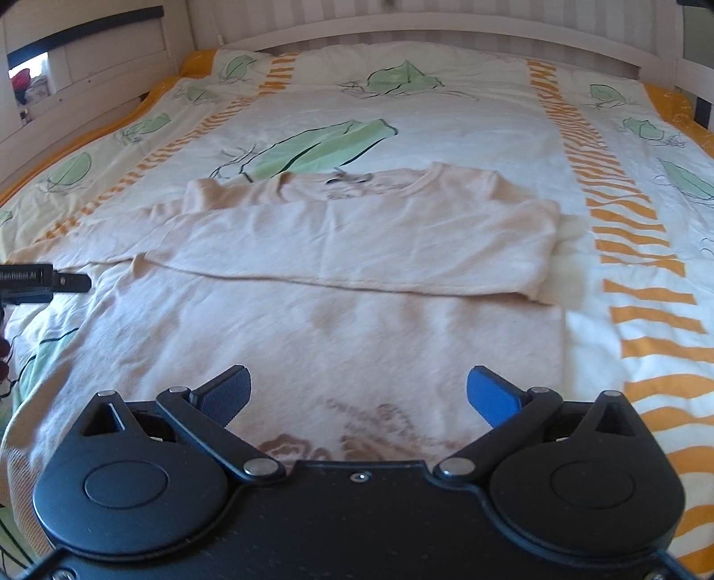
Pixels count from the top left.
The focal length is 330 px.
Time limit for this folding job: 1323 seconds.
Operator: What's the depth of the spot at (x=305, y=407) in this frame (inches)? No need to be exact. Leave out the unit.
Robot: 6
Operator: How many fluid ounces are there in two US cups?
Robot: 16 fluid ounces
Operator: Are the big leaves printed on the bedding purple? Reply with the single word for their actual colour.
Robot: Green
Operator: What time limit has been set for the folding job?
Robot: 1323 seconds
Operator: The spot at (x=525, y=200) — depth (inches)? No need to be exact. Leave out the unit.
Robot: 11
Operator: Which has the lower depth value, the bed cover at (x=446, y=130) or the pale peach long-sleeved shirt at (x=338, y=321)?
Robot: pale peach long-sleeved shirt
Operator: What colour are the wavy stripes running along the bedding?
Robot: The wavy stripes are orange.
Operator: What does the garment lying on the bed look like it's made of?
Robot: It seems to be made of soft knitted fabric, perhaps cotton.
